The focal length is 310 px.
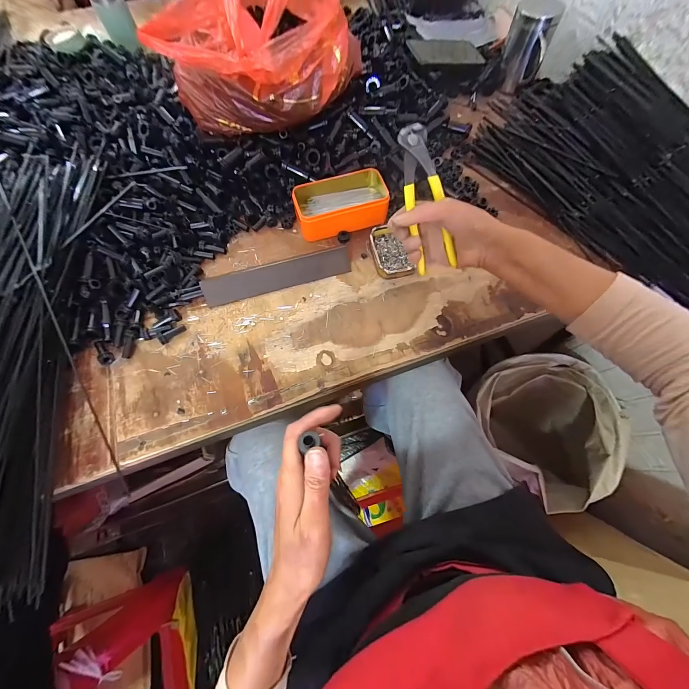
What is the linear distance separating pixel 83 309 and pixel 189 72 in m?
0.372

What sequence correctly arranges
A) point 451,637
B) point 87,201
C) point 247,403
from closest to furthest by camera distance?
point 451,637, point 247,403, point 87,201

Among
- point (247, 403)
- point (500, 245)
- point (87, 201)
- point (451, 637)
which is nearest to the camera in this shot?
point (451, 637)

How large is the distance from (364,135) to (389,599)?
2.285ft

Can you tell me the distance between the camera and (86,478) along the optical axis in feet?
1.219

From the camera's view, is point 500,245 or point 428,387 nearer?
point 500,245

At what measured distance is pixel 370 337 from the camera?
1.438 ft

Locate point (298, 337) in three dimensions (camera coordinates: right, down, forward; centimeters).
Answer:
(-6.5, -1.0, 44.1)

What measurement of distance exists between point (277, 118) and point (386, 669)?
63.7 cm

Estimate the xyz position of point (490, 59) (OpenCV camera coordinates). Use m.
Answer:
(0.283, -0.553, 0.604)

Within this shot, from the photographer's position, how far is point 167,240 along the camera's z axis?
48.5 cm

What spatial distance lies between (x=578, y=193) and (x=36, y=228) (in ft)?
2.548

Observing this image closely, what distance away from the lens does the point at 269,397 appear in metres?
0.406

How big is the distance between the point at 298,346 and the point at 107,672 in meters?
0.774

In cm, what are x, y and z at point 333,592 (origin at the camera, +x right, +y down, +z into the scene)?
(-1.4, 32.9, 41.3)

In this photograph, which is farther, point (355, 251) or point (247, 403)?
point (355, 251)

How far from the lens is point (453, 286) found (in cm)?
46.3

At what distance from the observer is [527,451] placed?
1.019 metres

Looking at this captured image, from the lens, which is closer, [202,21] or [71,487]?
[71,487]

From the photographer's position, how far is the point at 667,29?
0.443 meters

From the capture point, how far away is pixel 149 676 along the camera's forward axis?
2.726 feet

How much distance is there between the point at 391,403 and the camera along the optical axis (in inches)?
19.36

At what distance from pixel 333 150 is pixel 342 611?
0.667 m
